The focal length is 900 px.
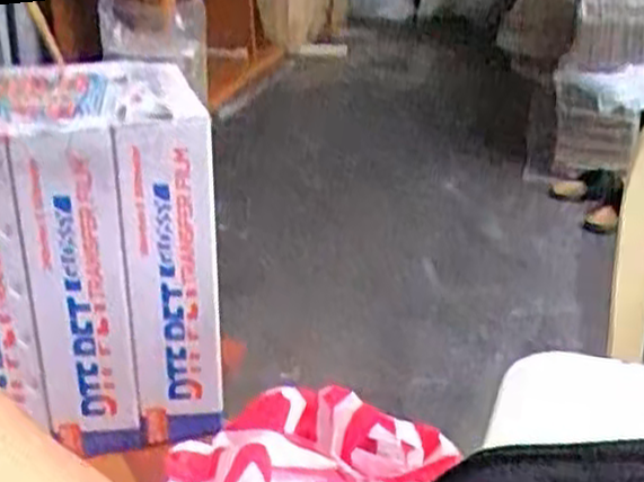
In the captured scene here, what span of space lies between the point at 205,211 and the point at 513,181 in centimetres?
148.5

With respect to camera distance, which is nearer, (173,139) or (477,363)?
(173,139)

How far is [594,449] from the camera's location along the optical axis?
52.2 cm

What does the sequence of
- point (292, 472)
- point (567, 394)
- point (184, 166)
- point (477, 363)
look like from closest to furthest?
point (567, 394)
point (292, 472)
point (184, 166)
point (477, 363)

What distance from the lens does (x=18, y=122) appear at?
1355 millimetres

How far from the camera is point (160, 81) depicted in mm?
1552

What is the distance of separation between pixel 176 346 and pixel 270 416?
24.1cm

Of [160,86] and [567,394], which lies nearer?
[567,394]

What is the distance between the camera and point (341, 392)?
146.3 centimetres

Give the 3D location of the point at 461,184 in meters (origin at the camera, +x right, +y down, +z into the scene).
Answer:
(0.446, -0.182, 2.871)

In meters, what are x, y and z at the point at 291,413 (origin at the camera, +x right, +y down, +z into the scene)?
(-0.051, 0.288, 1.489)

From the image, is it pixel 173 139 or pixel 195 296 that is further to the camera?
pixel 195 296

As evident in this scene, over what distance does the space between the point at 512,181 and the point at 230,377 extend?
1255 millimetres

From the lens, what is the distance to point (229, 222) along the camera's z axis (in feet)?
9.66

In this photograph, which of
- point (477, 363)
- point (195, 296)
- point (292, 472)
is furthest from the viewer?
point (477, 363)

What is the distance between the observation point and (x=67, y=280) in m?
1.49

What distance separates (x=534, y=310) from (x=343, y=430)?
45.71 inches

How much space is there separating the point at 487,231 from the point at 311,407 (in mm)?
1582

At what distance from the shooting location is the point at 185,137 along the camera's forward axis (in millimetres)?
1432

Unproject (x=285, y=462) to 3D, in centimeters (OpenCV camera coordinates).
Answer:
(-5.4, 33.0, 133.6)

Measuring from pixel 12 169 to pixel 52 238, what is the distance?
0.14 metres

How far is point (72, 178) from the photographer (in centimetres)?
138.4

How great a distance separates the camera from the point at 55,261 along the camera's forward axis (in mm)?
1460
